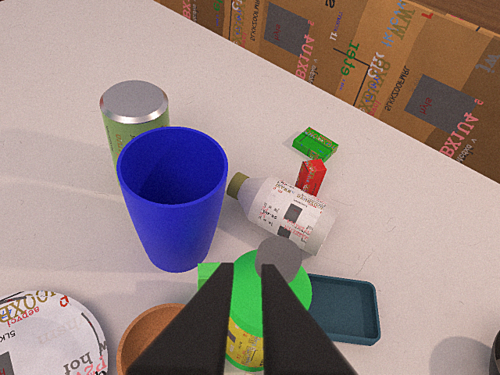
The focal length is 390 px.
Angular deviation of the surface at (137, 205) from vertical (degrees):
2°
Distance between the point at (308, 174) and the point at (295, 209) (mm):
54 mm
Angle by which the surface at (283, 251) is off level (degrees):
0°
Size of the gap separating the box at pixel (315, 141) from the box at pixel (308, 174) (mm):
49 mm
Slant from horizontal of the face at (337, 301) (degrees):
0°
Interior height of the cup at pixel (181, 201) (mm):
123 mm
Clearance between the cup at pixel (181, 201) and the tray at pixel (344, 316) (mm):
101 mm
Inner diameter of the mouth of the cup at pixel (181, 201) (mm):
85 mm
